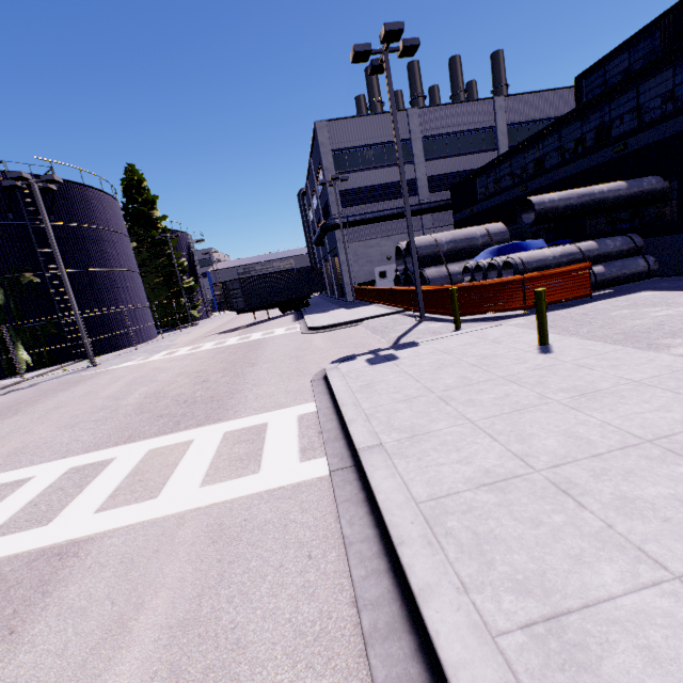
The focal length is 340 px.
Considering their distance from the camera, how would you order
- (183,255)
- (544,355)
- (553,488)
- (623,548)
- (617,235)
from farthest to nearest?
(183,255)
(617,235)
(544,355)
(553,488)
(623,548)

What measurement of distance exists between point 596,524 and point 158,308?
41.8 m

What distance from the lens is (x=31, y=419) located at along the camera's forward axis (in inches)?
406

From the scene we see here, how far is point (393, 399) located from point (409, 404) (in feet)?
1.33

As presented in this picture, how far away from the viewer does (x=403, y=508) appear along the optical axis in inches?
125

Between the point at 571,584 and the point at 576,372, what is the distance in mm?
4179

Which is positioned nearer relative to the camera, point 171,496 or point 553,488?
point 553,488

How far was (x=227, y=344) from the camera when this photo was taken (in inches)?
745

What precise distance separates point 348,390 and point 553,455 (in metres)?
3.78

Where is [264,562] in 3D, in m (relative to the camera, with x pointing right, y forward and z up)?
(-0.73, 3.22, -2.09)

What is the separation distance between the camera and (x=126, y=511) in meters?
4.50

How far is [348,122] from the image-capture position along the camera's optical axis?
28797 millimetres

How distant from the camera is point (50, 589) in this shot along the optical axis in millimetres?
3389

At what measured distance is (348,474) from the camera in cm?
426

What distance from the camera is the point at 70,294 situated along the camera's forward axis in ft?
60.8

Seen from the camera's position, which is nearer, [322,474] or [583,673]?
[583,673]

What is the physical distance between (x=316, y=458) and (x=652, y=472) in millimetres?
3702

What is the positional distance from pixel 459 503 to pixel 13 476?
7.92m

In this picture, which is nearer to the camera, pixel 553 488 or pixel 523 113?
pixel 553 488

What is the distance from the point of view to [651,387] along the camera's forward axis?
15.0ft

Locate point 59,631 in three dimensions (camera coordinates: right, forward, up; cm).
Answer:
(-240, 290, -246)

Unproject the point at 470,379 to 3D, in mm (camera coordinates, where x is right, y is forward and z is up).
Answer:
(2308, 6129, -680)

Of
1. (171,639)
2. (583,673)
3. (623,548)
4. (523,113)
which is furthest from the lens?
(523,113)
